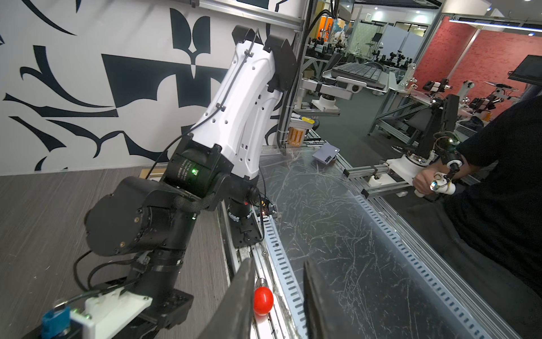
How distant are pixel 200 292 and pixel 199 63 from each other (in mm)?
574

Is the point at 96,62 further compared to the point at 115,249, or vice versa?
the point at 96,62

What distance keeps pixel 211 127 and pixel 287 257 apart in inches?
14.01

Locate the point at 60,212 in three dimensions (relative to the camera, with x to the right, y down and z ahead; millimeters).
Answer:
(-512, 111, 449)

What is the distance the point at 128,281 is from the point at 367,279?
1.606 ft

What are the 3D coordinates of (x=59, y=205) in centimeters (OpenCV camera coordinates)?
(-52.6, 9.8, 46.0)

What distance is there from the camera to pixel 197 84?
0.61 meters

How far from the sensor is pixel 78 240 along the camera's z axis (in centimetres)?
40.8

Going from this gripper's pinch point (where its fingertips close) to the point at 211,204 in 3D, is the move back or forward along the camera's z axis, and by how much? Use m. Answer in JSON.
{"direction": "forward", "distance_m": 0.169}

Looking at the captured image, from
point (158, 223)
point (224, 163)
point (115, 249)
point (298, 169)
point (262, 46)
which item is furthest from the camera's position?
point (298, 169)

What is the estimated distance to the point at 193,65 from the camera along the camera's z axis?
58.1 centimetres

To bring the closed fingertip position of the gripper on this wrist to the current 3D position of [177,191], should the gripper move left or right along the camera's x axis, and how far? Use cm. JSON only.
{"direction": "left", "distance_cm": 12.1}

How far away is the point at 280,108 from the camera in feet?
2.59

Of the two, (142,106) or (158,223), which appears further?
(142,106)

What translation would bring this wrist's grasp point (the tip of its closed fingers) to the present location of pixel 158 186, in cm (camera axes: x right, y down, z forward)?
(-12.8, -2.6, 11.0)

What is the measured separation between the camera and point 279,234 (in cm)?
52.1

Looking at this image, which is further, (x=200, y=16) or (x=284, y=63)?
(x=200, y=16)

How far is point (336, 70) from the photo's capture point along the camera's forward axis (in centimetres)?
53.3

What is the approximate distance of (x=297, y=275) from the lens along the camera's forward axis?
17.50 inches

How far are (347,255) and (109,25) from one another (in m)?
0.82

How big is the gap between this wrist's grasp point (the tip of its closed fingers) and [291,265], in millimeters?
409

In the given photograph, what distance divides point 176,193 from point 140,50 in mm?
497

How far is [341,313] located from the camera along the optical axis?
0.199 ft

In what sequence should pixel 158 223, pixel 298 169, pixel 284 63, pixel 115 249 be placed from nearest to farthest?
pixel 115 249 → pixel 158 223 → pixel 284 63 → pixel 298 169

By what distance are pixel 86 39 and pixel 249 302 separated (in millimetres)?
687

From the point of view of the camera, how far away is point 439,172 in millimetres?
678

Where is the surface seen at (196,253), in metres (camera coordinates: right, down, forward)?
(-0.186, 0.198, 0.438)
